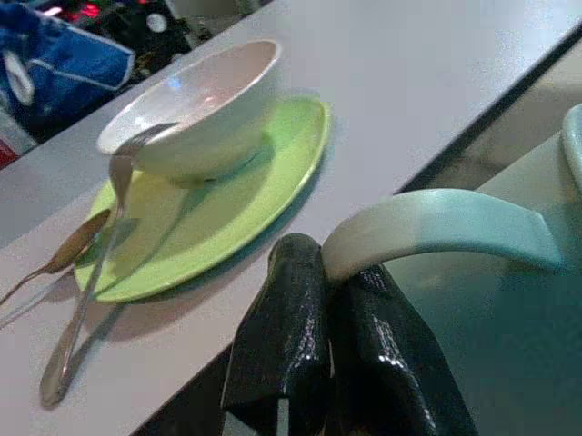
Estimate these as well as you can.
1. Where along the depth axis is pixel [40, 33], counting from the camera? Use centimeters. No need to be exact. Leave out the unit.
81
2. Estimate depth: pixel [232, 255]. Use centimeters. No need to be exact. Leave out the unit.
25
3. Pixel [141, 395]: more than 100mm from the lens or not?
yep
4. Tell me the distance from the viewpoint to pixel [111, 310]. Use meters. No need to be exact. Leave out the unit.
0.26
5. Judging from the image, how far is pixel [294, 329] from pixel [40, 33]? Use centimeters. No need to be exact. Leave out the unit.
103
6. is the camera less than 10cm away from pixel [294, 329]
yep
